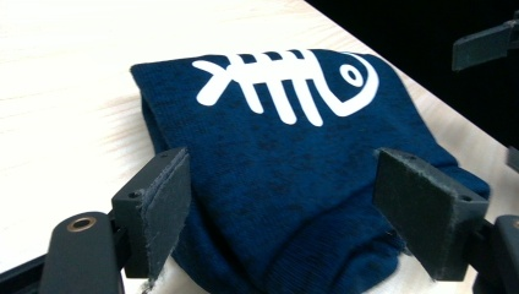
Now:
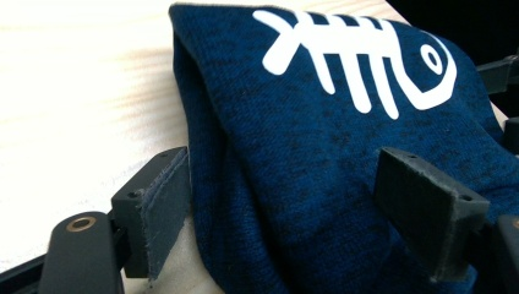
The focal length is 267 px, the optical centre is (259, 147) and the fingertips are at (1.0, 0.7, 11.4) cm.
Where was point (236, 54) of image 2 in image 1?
[176, 96]
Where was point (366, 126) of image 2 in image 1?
[292, 134]
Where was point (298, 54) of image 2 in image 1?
[228, 88]
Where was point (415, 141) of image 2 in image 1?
[338, 141]
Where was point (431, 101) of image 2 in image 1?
[351, 108]
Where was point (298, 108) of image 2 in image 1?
[224, 127]
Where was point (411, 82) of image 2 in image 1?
[333, 96]
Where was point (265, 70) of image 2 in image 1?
[198, 104]
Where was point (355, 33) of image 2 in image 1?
[279, 65]
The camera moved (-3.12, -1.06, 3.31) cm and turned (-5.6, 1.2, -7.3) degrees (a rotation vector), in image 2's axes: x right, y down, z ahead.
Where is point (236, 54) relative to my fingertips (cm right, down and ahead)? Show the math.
Match in image 1: (176, 96)
Lens distortion: small
With the camera's turn undone = (176, 96) rotated by (5.6, -1.2, 7.3) degrees = (177, 57)
Shift in x = 177 - 236 = -59 px
Pixels from centre = 177 - 259 = -82 px
Depth = (focal length × move right - pixels from centre × move ahead) / shift = (267 × (-3.12) - (-82) × 3.31) / (-59) = (-833.04 - (-271.42)) / (-59) = -561.62 / (-59) = 9.5 cm
Right of the camera = (x - centre x) × depth / focal length = (236 - 259) × 9.5 / 267 = -0.8 cm
Down from the camera = (y - centre y) × depth / focal length = (54 - 147) × 9.5 / 267 = -3.3 cm
Offset = (right, down, depth) - fingertips = (-0.8, -3.3, 9.5) - (1.0, 0.7, 11.4) = (-1.8, -4.0, -1.9) cm
Would the fingertips close on that exact spot? no
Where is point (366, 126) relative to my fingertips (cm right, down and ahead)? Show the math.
Match in image 1: (292, 134)
Lens distortion: small
With the camera's turn undone = (292, 134) rotated by (5.6, -1.2, 7.3) degrees = (290, 112)
Shift in x = 290 - 366 = -76 px
Pixels from centre = 290 - 259 = 31 px
Depth = (focal length × move right - pixels from centre × move ahead) / shift = (267 × (-3.12) - 31 × 3.31) / (-76) = (-833.04 - 102.61) / (-76) = -935.65 / (-76) = 12.3 cm
Right of the camera = (x - centre x) × depth / focal length = (366 - 259) × 12.3 / 267 = 4.9 cm
Down from the camera = (y - centre y) × depth / focal length = (126 - 147) × 12.3 / 267 = -1.0 cm
Offset = (right, down, depth) - fingertips = (4.9, -1.0, 12.3) - (1.0, 0.7, 11.4) = (3.9, -1.7, 0.9) cm
Would the fingertips close on that exact spot? maybe
